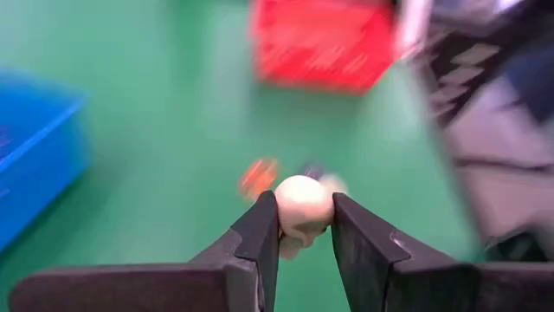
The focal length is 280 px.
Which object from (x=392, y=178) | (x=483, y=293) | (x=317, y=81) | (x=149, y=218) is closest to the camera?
(x=483, y=293)

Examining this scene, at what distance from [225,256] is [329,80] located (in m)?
0.287

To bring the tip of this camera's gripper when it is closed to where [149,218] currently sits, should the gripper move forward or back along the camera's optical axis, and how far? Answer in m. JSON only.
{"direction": "forward", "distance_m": 0.080}

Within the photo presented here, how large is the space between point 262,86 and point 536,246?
262 millimetres

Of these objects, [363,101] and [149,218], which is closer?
[149,218]

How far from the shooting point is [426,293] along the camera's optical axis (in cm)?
4.7

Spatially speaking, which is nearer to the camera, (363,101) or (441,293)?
(441,293)

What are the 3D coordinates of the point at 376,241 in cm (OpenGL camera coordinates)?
(2.3, -2.0, -6.8)

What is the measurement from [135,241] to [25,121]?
116 mm

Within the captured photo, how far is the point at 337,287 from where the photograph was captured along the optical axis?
17.9 cm

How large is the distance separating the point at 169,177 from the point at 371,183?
0.552 ft

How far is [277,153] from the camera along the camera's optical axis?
0.814 ft

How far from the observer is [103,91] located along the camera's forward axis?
0.867 feet

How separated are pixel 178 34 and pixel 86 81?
128mm

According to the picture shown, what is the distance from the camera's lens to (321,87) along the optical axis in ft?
1.057

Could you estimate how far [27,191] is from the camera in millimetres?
161

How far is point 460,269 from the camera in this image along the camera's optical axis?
3.9 cm

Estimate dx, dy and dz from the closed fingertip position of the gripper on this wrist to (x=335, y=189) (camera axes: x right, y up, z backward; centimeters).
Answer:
(3.6, -0.7, -12.4)

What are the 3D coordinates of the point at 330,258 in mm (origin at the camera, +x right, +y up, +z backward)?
(35, -69, -192)

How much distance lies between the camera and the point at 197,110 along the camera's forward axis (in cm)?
26.8

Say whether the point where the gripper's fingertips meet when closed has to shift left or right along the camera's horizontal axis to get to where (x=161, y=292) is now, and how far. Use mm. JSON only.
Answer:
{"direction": "left", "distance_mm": 26}

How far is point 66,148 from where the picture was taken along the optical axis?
179 millimetres

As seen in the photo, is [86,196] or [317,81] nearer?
[86,196]

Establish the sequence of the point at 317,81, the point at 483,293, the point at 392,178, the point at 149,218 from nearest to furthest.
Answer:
the point at 483,293
the point at 149,218
the point at 392,178
the point at 317,81

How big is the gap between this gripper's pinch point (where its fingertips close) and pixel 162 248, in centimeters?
11.5

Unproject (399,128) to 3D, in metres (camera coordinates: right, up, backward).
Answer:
(0.128, 0.031, -0.298)

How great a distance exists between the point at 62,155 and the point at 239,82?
0.177 meters
